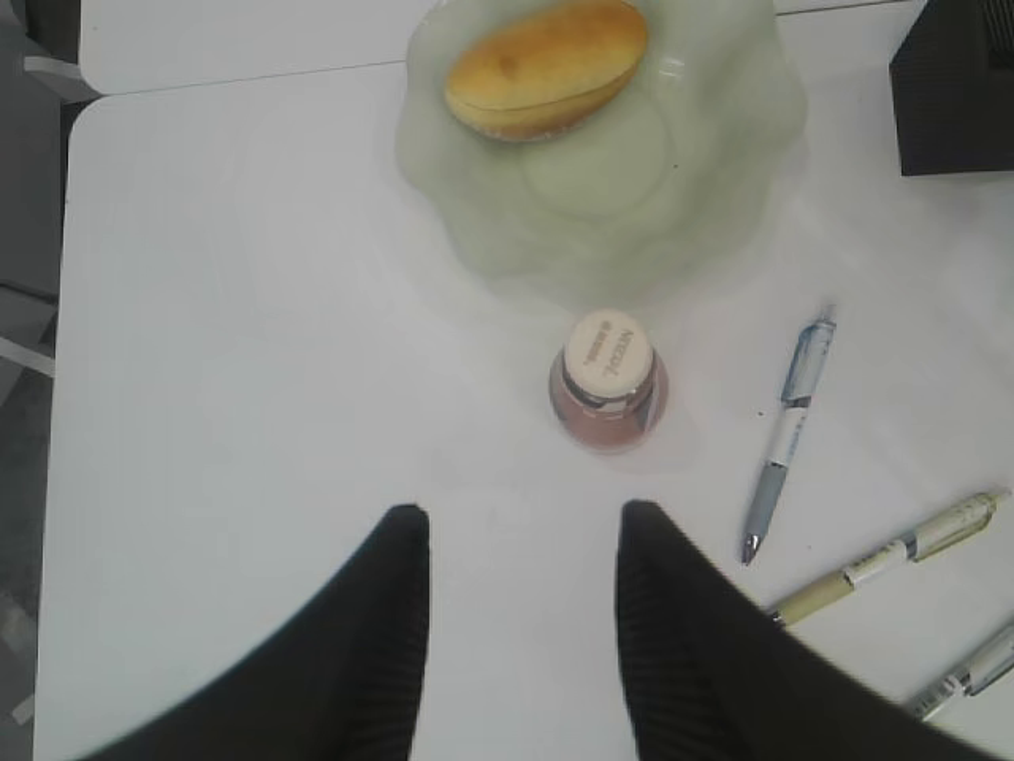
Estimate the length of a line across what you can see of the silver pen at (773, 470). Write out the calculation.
Actual size ~ 14.6 cm
Opposite edges: (745, 564), (824, 309)
Size in the image = sqrt((824 - 745)**2 + (564 - 309)**2) = 267 px
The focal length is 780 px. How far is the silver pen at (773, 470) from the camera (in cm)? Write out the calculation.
Distance = focal length * actual size / size in the image = 780 * 14.6 / 267 = 42.7 cm
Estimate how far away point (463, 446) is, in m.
0.45
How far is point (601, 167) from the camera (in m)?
0.47
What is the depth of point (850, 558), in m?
0.41
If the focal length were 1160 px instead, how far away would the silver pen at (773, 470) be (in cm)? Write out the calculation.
Distance = focal length * actual size / size in the image = 1160 * 14.6 / 267 = 63.4 cm
